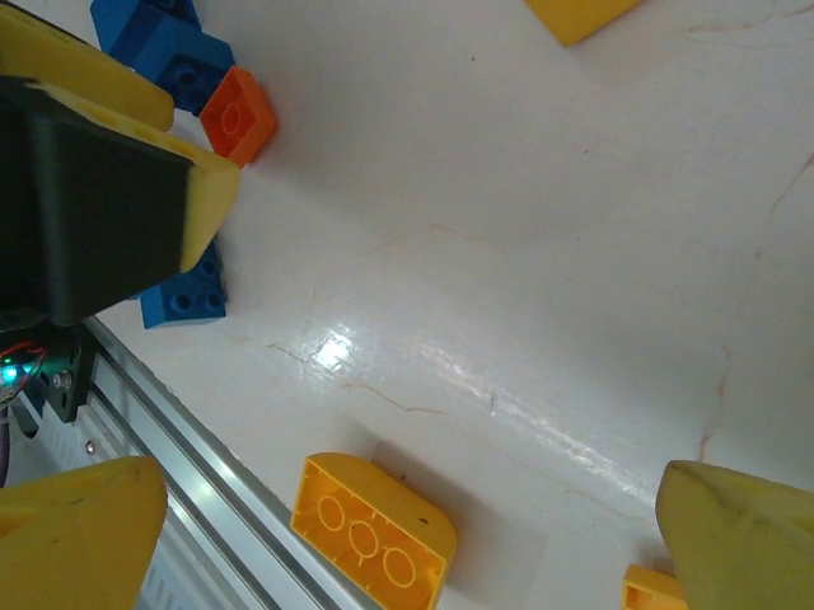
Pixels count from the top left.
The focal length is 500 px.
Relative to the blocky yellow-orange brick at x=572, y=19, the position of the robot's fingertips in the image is lower.
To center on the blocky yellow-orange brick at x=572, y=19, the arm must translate right.
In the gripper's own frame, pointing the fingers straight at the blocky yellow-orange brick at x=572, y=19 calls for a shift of 41 mm to the right and 81 mm up.
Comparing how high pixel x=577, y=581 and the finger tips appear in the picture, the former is lower.
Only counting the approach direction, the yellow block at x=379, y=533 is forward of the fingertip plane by 46 mm.
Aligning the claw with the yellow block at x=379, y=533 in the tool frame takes 10 mm to the left and 72 mm down.
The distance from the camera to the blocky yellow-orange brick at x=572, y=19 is 128 mm.
